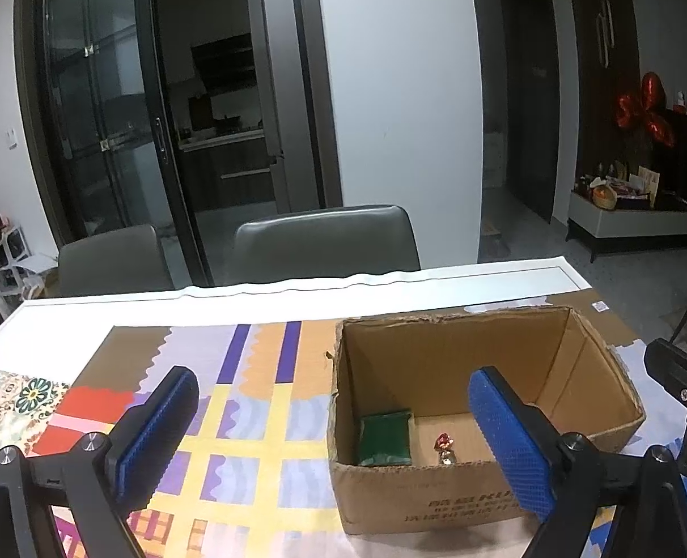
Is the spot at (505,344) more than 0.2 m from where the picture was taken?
yes
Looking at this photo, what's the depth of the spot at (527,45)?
The depth is 2.27 m.
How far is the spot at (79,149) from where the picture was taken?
It's 1.32 m away.
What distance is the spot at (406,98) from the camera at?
Somewhere near 1.19 m.
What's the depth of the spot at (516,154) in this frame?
Depth: 3.02 m.
